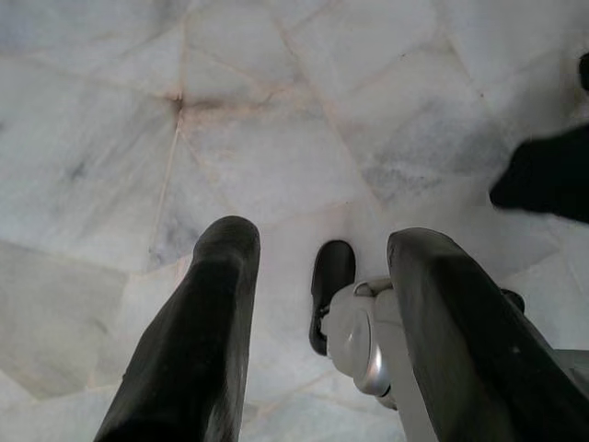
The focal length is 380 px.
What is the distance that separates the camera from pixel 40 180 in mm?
651

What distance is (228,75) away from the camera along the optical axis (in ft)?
2.135

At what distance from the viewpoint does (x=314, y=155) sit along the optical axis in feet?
2.126

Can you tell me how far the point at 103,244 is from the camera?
64.9 centimetres

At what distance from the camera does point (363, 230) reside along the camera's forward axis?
25.47 inches

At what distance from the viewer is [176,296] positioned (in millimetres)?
66

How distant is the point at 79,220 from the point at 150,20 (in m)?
0.372

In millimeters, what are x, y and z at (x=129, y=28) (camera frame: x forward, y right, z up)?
(653, -295, 340)

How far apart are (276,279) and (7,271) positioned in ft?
1.542

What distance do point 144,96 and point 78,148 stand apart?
0.148 metres

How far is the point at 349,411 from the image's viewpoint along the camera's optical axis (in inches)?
25.20

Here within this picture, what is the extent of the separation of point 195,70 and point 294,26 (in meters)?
0.189

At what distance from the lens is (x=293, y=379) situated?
2.102 ft

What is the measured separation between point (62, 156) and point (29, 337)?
0.321 metres

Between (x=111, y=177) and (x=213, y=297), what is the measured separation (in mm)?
668

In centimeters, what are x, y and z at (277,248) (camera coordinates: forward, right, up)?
(64.7, -3.4, -4.6)

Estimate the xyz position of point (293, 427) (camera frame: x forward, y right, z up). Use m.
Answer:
(0.639, -0.007, -0.354)

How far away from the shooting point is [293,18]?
65.1 centimetres
